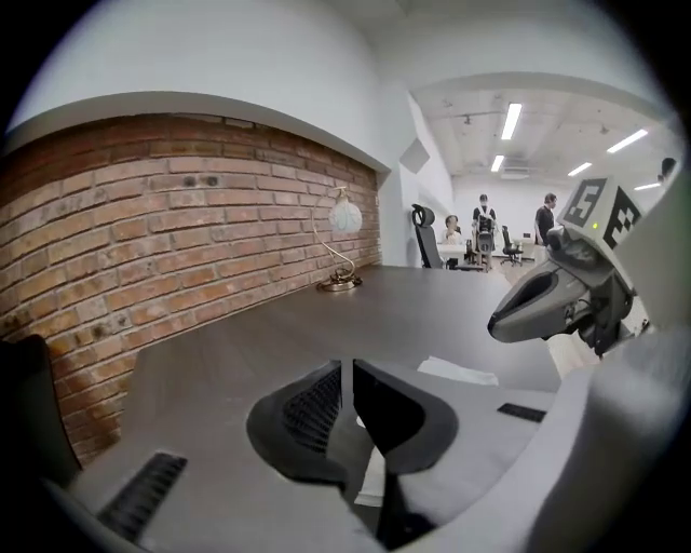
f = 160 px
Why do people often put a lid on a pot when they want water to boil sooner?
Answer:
The lid traps heat and steam, so the water heats up faster.
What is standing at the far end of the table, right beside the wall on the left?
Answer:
It is a small lamp with a curved, gold-coloured stand and a pale rounded shade.
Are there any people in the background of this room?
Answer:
Yes, there are a few people in the background.
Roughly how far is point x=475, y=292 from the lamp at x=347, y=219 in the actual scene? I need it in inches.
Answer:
21.3 inches
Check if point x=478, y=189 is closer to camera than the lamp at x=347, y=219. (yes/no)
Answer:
no
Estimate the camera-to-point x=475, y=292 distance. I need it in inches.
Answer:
19.3 inches
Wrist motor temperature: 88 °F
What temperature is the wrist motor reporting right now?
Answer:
The wrist motor is reporting 88 °F.
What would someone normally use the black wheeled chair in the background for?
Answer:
It is normally used for sitting at a desk while working.
